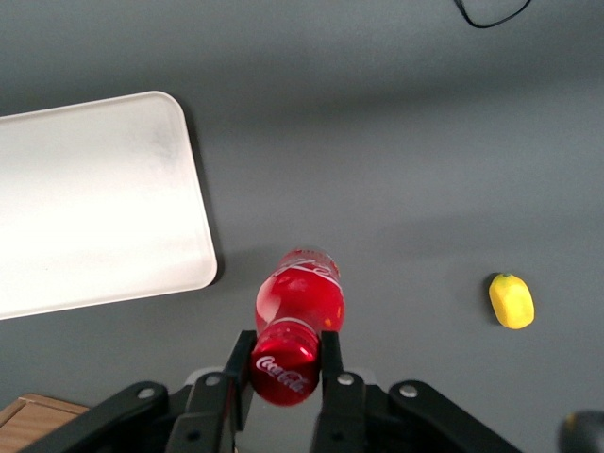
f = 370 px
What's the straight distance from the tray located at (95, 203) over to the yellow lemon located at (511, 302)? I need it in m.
roughly 0.568 m

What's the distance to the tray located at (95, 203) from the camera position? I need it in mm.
roughly 484 mm

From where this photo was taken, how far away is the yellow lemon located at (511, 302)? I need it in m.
roughly 0.475 m

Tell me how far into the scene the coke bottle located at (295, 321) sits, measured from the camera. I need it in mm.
roughly 142 mm

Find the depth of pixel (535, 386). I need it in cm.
roughly 55.3 cm

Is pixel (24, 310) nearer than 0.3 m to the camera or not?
nope

